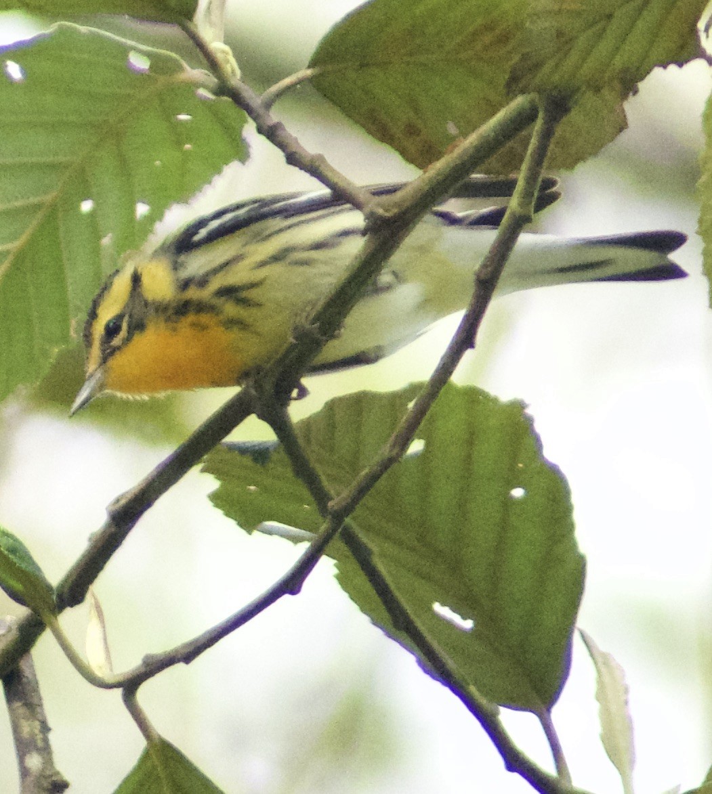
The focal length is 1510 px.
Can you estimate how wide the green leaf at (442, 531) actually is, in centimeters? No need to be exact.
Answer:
5 centimeters
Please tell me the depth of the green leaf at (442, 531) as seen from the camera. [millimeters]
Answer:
287 millimeters
